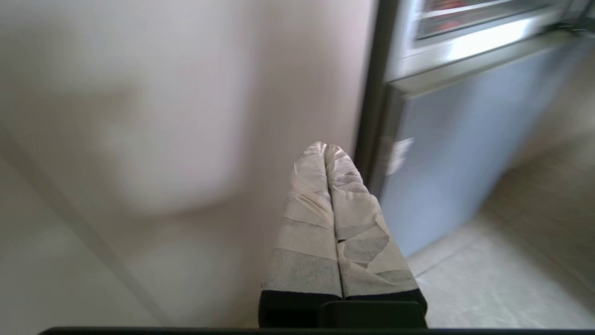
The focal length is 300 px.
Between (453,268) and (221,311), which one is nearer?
(221,311)

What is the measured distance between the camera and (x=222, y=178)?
1.804 feet

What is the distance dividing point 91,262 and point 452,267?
1170mm

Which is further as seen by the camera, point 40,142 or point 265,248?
point 265,248

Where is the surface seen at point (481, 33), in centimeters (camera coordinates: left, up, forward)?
(-37.8, 27.8, 62.4)

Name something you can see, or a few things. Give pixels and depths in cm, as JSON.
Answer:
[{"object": "drawer", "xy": [469, 21], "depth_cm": 62.1}]

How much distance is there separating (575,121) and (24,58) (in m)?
1.794

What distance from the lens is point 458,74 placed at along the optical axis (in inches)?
23.20

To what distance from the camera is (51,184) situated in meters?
0.411

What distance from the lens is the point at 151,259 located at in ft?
1.957

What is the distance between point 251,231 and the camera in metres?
0.699

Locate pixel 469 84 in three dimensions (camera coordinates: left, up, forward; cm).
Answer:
(-33.3, 16.4, 59.0)

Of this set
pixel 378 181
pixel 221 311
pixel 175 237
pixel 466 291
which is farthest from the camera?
pixel 466 291

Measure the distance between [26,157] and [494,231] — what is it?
4.922 feet

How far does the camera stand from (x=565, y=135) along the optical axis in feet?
4.524

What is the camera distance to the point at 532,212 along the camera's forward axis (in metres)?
1.338

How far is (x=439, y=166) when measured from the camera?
0.750m

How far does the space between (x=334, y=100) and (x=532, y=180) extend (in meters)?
1.407
